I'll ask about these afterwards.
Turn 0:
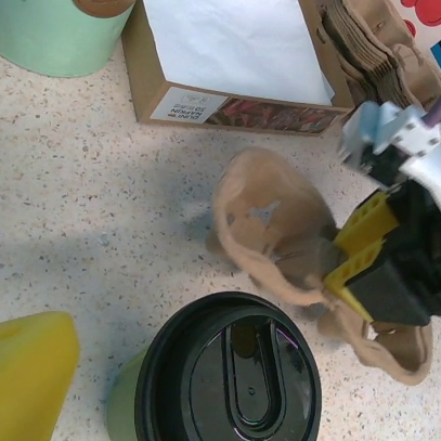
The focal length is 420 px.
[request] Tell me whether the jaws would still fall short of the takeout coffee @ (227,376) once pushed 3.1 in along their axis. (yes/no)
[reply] No
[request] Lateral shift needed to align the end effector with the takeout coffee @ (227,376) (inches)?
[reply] Left: 0.8 in
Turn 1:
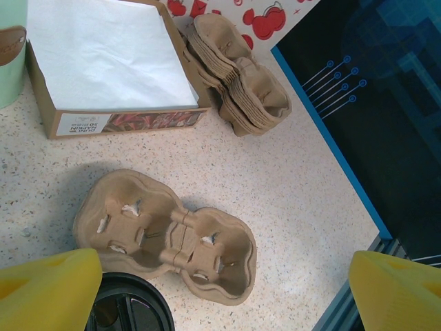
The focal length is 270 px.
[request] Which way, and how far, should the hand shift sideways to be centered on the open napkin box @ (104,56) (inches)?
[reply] Left: 6.5 in
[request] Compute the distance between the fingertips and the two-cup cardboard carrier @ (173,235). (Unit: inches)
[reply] 8.2 in
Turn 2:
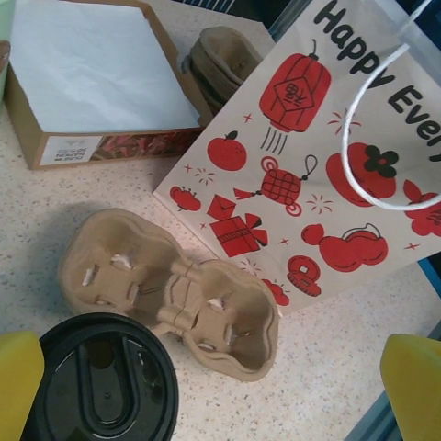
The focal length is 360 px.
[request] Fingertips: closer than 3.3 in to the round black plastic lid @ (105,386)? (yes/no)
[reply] No
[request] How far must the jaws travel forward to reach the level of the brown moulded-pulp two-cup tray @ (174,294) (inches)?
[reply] 7.1 in
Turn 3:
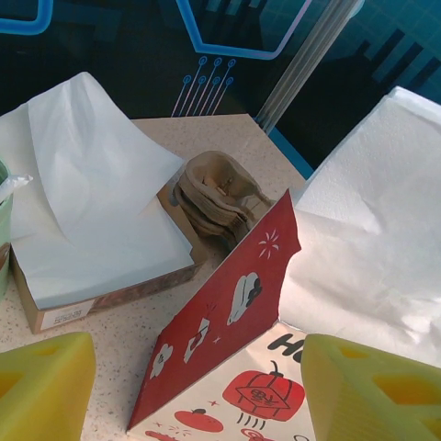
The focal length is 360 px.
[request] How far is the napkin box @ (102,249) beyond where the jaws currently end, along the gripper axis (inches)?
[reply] 11.8 in
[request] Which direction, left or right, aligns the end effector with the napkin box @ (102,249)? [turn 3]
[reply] Left
